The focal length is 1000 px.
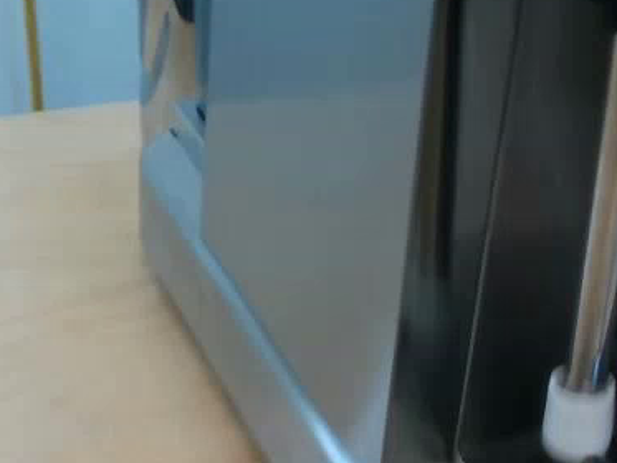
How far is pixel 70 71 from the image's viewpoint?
97.2 centimetres

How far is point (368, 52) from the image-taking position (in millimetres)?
199

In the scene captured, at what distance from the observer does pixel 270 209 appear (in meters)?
0.26

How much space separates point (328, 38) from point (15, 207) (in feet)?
0.78

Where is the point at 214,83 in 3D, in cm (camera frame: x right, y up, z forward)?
(-2.6, 4.1, 28.1)

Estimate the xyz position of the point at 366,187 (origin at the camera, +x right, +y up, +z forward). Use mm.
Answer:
(12, 9, 206)

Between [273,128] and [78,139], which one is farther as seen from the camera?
[78,139]

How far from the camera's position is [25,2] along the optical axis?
0.92m

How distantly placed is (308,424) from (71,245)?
0.583 ft

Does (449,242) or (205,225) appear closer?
(449,242)

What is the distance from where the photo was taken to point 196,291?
316mm

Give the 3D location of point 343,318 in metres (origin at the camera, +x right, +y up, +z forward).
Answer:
(0.008, -0.020, 0.226)

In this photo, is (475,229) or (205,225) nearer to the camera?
(475,229)

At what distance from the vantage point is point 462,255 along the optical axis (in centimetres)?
20.0

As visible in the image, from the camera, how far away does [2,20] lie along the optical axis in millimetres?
917

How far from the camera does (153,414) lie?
315mm

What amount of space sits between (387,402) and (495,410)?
0.03 meters

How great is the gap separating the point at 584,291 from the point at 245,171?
4.40 inches

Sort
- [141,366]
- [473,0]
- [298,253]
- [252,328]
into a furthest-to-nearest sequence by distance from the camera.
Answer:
[141,366], [252,328], [298,253], [473,0]

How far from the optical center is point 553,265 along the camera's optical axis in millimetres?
206

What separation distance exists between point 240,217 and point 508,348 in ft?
0.30

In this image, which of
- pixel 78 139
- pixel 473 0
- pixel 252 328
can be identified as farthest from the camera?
pixel 78 139

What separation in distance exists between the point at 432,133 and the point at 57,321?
0.21 metres
